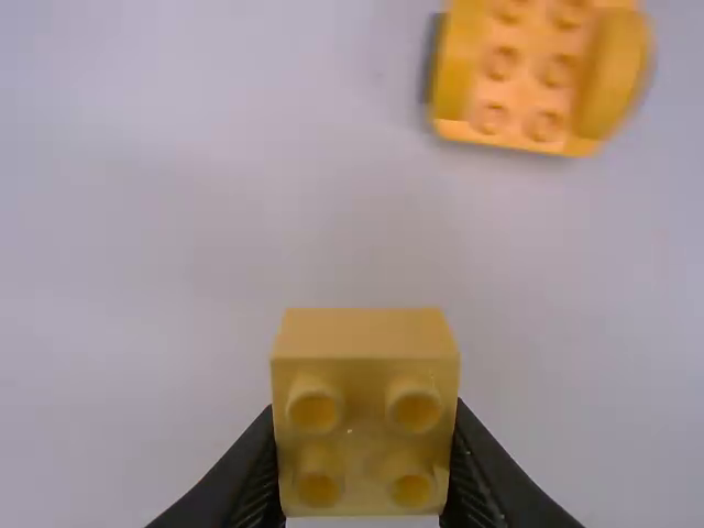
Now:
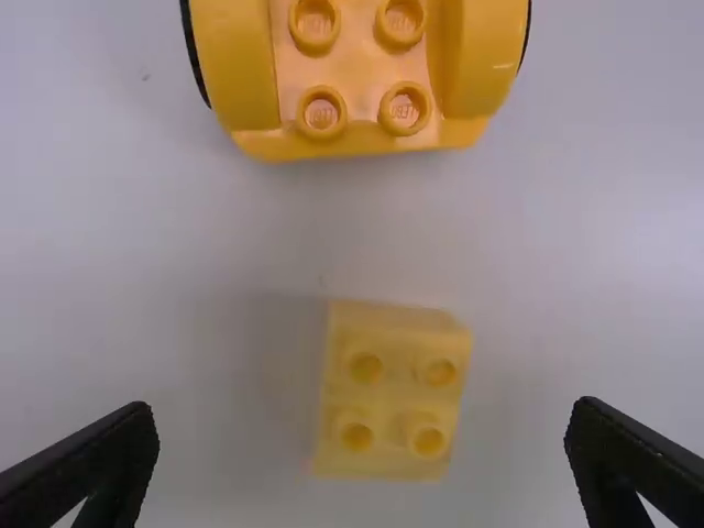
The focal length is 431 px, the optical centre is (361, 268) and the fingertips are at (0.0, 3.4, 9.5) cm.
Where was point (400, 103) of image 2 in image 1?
[544, 121]
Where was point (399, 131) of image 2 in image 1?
[539, 138]
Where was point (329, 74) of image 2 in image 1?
[502, 94]
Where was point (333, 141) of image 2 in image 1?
[494, 135]
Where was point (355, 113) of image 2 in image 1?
[513, 121]
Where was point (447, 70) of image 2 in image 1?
[581, 106]
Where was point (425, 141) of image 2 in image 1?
[554, 148]
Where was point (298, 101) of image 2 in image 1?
[479, 107]
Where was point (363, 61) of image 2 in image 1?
[527, 90]
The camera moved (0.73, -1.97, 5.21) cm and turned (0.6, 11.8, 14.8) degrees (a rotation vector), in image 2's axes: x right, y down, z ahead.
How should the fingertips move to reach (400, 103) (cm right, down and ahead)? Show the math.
Same point in image 1: (544, 121)
Lens distortion: small
With the camera's turn undone = (544, 121) rotated by (-0.6, -11.8, -14.8) degrees = (407, 105)
Shift in x = 407 - 400 = 7 px, too small to triangulate
Depth ≈ 8.2 cm
Right of the camera = (x - centre x) · depth / focal length = (400 - 361) · 8.2 / 431 = 0.7 cm
Down from the camera = (y - centre y) · depth / focal length = (103 - 268) · 8.2 / 431 = -3.1 cm
Offset = (right, down, depth) - fingertips = (0.7, -3.1, 8.2) - (0.0, 3.4, 9.5) = (0.7, -6.5, -1.3) cm
Between the fingers? no
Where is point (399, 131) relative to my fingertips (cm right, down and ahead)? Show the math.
Same point in image 1: (539, 138)
Lens distortion: small
With the camera's turn undone = (539, 138) rotated by (-0.6, -11.8, -14.8) degrees = (407, 122)
Shift in y = 122 - 131 = -9 px, too small to triangulate
Depth ≈ 8.2 cm
Right of the camera = (x - centre x) · depth / focal length = (399 - 361) · 8.2 / 431 = 0.7 cm
Down from the camera = (y - centre y) · depth / focal length = (131 - 268) · 8.2 / 431 = -2.6 cm
Offset = (right, down, depth) - fingertips = (0.7, -2.6, 8.2) - (0.0, 3.4, 9.5) = (0.7, -6.0, -1.3) cm
Between the fingers? no
